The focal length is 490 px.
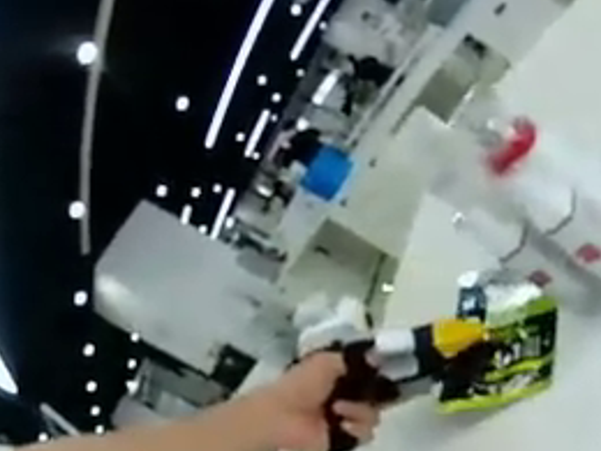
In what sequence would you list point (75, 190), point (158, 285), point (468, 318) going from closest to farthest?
point (468, 318), point (75, 190), point (158, 285)

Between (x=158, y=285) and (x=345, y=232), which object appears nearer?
(x=345, y=232)

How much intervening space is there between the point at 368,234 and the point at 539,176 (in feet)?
9.50

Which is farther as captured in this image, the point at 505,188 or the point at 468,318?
the point at 468,318

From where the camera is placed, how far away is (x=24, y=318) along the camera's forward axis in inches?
153.87

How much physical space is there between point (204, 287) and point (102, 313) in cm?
130.3

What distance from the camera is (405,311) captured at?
70.8 cm

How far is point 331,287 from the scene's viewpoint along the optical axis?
153.78 inches

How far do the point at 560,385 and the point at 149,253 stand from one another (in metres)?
4.89

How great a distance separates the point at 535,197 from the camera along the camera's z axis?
0.884ft

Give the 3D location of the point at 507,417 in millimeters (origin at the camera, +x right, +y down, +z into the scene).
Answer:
(160, 147, 331)

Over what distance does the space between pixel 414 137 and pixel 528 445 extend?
0.758ft

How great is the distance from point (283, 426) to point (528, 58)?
83.9 centimetres

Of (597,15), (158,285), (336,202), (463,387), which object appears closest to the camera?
(463,387)

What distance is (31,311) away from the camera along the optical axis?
398.8cm

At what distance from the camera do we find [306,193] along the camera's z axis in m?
3.47

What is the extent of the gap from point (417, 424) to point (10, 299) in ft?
13.34

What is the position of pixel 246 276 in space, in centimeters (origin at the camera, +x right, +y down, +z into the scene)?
(-51.2, 46.4, 453.4)

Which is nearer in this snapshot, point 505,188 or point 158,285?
point 505,188

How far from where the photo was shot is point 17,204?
3210 mm

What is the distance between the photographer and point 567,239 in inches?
10.41

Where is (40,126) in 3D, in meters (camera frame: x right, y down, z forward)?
(-1.843, -0.795, 3.049)

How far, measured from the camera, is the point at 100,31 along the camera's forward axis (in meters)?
2.81
